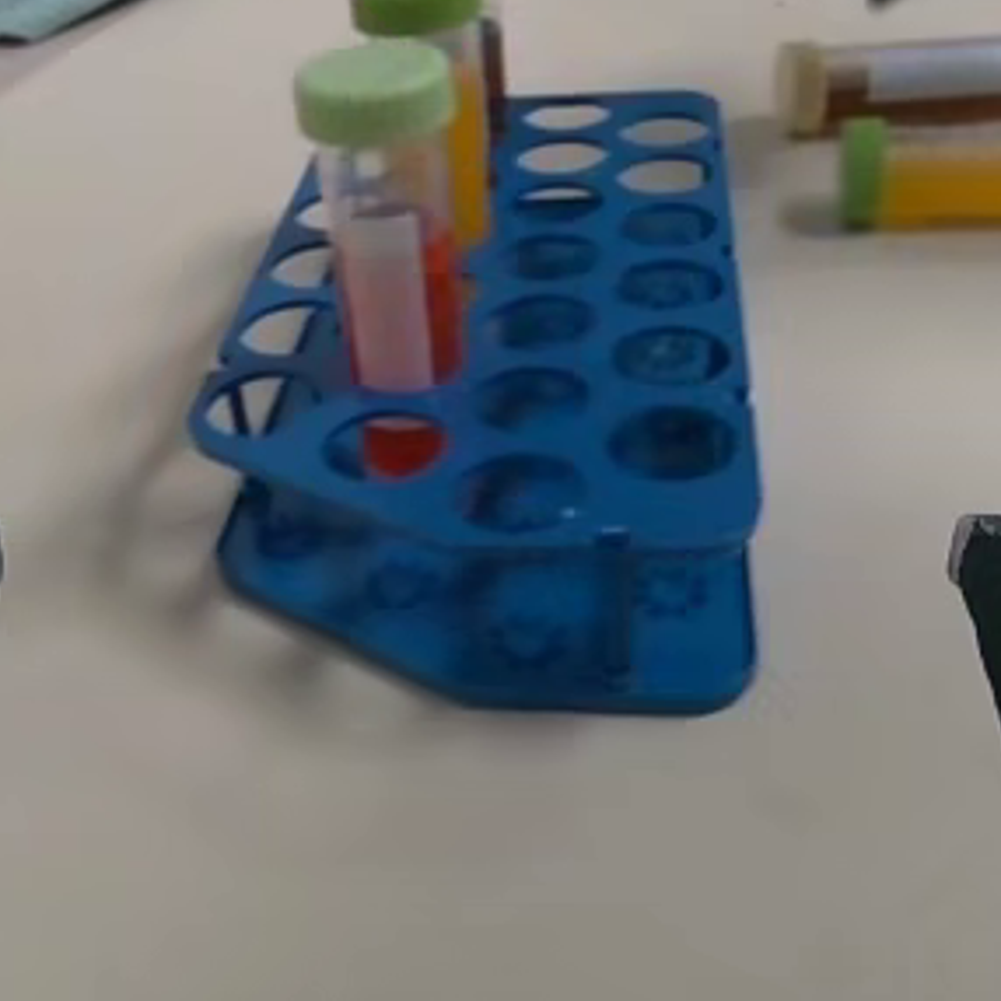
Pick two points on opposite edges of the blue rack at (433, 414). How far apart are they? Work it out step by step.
True size ~ 12.5 cm
Edges: (190, 426), (746, 399)
Size in the image = sqrt((746 - 190)**2 + (426 - 399)**2) = 557 px
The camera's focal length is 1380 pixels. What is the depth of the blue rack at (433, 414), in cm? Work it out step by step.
Distance from the camera = focal length * true size / size in the image = 1380 * 12.5 / 557 = 31.0 cm
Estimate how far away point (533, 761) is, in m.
0.28
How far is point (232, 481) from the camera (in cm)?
37.4
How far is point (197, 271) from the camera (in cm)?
48.4
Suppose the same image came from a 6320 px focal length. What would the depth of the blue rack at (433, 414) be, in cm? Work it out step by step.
Distance from the camera = focal length * true size / size in the image = 6320 * 12.5 / 557 = 141.8 cm
